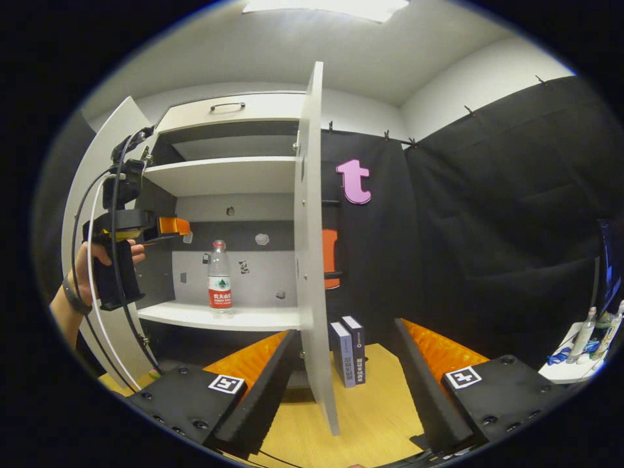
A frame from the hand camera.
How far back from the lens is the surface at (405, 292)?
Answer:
The surface at (405, 292) sits about 103.0 cm away.
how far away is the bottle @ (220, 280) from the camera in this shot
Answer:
Approximately 49.6 cm.
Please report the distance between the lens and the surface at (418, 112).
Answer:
Depth: 187.8 cm.
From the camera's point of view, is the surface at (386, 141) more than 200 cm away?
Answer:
Nope.
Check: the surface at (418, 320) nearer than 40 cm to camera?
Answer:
Nope.
